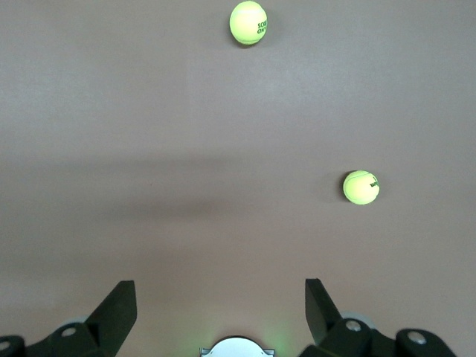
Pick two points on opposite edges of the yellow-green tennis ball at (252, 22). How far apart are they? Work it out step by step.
Actual span ≈ 6.5 cm
Opposite edges: (230, 22), (266, 22)
Span in pixels = 266 − 230 = 36 px
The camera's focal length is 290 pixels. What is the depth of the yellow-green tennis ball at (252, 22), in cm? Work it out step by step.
Distance from the camera = focal length × actual span / span in pixels = 290 × 6.5 / 36 = 52.4 cm
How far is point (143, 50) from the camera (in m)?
0.56
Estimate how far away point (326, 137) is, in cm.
59.5
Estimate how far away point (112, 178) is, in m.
0.63
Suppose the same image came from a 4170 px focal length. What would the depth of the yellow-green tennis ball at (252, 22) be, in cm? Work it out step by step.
Distance from the camera = focal length × actual span / span in pixels = 4170 × 6.5 / 36 = 752.9 cm
